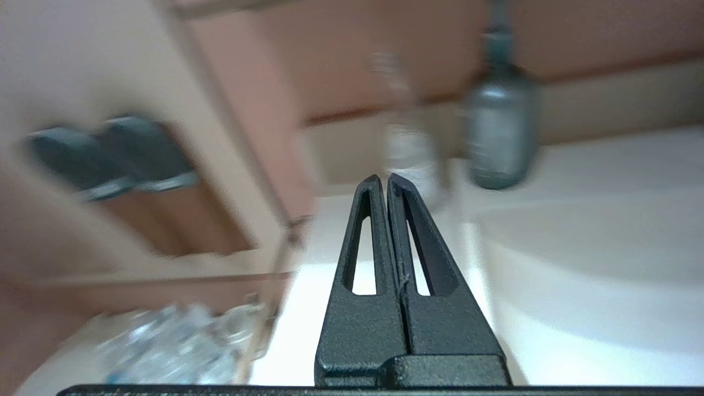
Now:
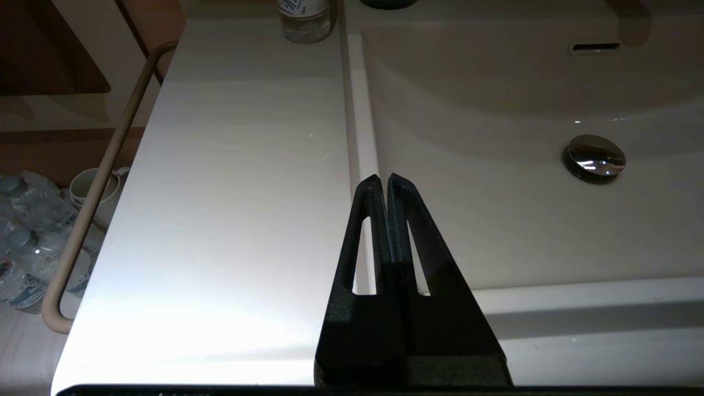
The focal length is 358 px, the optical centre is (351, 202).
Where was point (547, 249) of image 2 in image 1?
out of view
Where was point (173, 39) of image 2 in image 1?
[305, 213]
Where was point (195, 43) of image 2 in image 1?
[323, 221]
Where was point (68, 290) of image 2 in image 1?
out of view
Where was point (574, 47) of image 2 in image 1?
out of view
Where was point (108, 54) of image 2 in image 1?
[257, 224]
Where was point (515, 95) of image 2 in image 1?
[665, 263]
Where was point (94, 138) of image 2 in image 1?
[242, 281]
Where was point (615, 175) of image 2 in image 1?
out of view
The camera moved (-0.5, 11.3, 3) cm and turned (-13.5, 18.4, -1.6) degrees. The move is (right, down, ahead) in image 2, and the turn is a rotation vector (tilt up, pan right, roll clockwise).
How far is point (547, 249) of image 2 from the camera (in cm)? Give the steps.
Match in image 1: out of view, so can't triangulate
Depth ~ 37.6 cm
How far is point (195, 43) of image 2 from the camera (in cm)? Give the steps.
Match in image 1: (323, 221)
Lens distortion: small
With the camera's turn undone = (323, 221) rotated by (13.5, -18.4, 1.6) degrees = (199, 131)
Shift in y = 131 - 43 = 88 px
Pixels from centre = 131 - 202 = -71 px
Depth = (focal length * move down - pixels from centre * move ahead) / shift = (358 * 11.3 - (-71) * 3) / 88 = (4045.4 - (-213)) / 88 = 4258.4 / 88 = 48.4 cm
